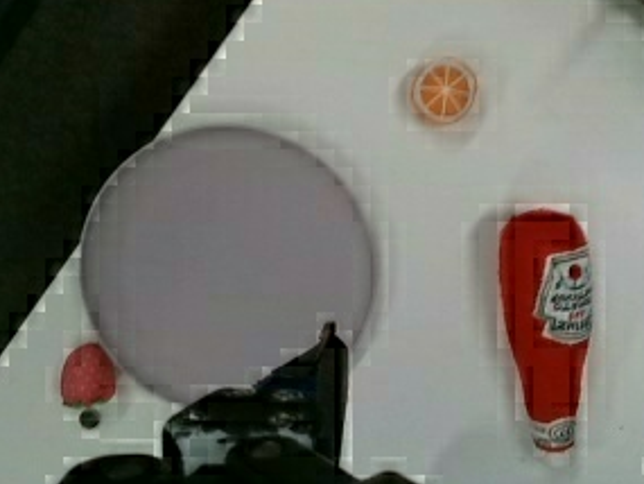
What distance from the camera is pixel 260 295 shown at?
0.519 metres

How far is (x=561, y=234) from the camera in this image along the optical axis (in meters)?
0.470

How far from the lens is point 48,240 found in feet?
4.131

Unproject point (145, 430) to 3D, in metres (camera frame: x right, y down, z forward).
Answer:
(-0.129, 0.139, 0.527)

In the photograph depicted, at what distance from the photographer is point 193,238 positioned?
0.519m

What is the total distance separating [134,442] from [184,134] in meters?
0.229

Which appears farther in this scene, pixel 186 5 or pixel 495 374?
pixel 186 5

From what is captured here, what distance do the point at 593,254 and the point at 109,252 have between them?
1.174 ft

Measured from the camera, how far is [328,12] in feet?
1.725

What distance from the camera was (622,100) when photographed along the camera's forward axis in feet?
1.689

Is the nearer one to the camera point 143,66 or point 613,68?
point 613,68

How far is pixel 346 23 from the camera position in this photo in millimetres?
525

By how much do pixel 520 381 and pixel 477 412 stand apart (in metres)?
0.043

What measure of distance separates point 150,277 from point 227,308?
60mm

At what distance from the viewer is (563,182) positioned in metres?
0.515

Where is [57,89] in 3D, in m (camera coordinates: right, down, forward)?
(-0.460, -0.267, 1.255)

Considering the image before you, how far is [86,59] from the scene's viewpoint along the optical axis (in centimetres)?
125.4

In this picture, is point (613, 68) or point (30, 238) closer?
point (613, 68)

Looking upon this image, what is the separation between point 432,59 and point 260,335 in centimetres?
24.3

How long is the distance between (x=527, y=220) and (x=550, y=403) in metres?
0.129

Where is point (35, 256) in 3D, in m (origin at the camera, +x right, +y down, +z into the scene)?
(-0.499, 0.025, 1.261)
